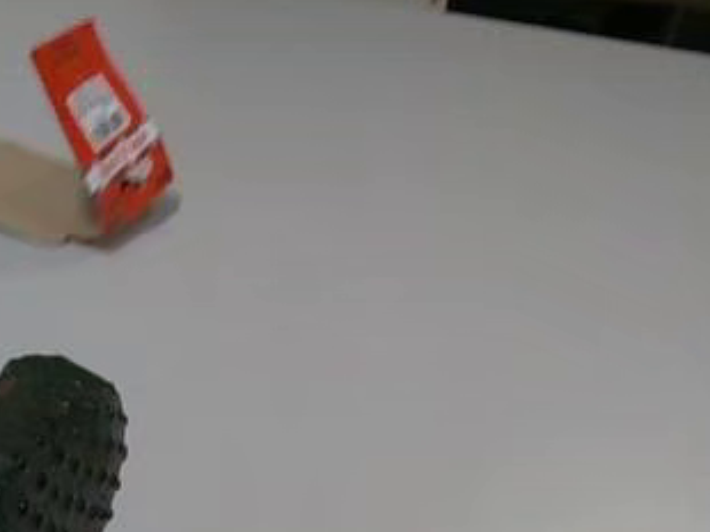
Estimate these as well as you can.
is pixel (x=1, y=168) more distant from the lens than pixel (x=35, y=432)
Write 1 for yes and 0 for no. 1
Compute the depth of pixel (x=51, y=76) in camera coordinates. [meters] around 0.291 m
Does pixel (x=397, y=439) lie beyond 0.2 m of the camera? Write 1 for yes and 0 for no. 1
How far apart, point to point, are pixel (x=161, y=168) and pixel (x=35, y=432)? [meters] around 0.248 m
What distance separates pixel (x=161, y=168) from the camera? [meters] around 0.319 m
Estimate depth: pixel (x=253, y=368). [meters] around 0.256 m
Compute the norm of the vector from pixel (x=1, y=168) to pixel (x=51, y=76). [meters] around 0.061 m
